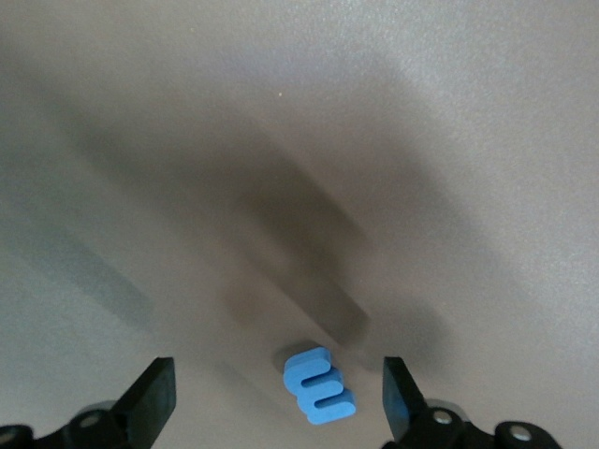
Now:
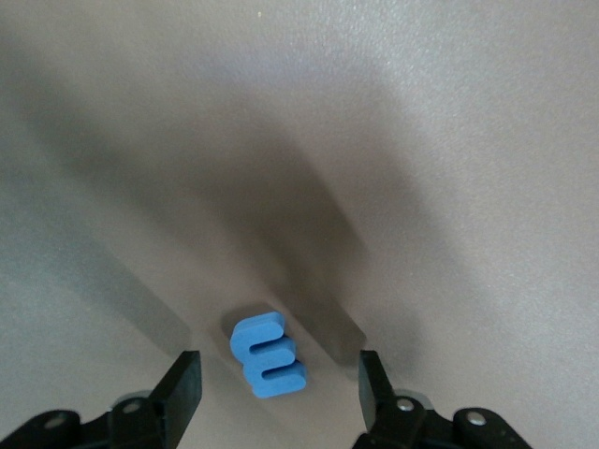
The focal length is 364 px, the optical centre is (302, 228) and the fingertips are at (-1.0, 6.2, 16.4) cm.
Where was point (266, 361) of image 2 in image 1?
[317, 392]
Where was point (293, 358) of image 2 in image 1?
[342, 388]
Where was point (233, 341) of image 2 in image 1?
[286, 377]
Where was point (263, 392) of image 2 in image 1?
[317, 419]
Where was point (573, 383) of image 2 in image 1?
out of view
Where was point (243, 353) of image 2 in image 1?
[296, 386]
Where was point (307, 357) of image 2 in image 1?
[353, 384]
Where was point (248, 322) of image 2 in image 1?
[298, 359]
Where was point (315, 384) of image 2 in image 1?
[365, 409]
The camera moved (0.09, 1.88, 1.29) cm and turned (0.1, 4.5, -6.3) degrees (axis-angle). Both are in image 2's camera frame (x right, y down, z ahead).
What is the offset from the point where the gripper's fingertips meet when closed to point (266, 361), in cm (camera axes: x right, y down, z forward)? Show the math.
Same point in image 1: (317, 392)
Lens distortion: small
Without the rotation = (317, 392) rotated by (-0.1, -4.5, 6.3) degrees = (270, 392)
Shift in y = 392 - 361 = 31 px
Pixels from centre = 392 - 228 = 164 px
Depth = (focal length * move down - pixels from centre * move ahead) / shift = (364 * 1.88 - 164 * 1.29) / 31 = (684.32 - 211.56) / 31 = 472.76 / 31 = 15.3 cm
Right of the camera = (x - centre x) * depth / focal length = (266 - 302) * 15.3 / 364 = -1.5 cm
Down from the camera = (y - centre y) * depth / focal length = (361 - 228) * 15.3 / 364 = 5.6 cm
From the fingertips = (right, down, depth) - fingertips = (-1.5, 5.6, 15.3) - (-1.0, 6.2, 16.4) = (-0.5, -0.6, -1.1) cm
Between the fingers? yes
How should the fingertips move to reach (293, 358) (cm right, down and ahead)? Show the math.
Same point in image 1: (342, 388)
Lens distortion: small
Without the rotation = (342, 388) rotated by (-0.1, -4.5, 6.3) degrees = (296, 390)
Shift in y = 390 - 358 = 32 px
Pixels from centre = 390 - 228 = 162 px
Depth = (focal length * move down - pixels from centre * move ahead) / shift = (364 * 1.88 - 162 * 1.29) / 32 = (684.32 - 208.98) / 32 = 475.34 / 32 = 14.9 cm
Right of the camera = (x - centre x) * depth / focal length = (293 - 302) * 14.9 / 364 = -0.4 cm
Down from the camera = (y - centre y) * depth / focal length = (358 - 228) * 14.9 / 364 = 5.3 cm
From the fingertips = (right, down, depth) - fingertips = (-0.4, 5.3, 14.9) - (-1.0, 6.2, 16.4) = (0.6, -0.9, -1.5) cm
Between the fingers? maybe
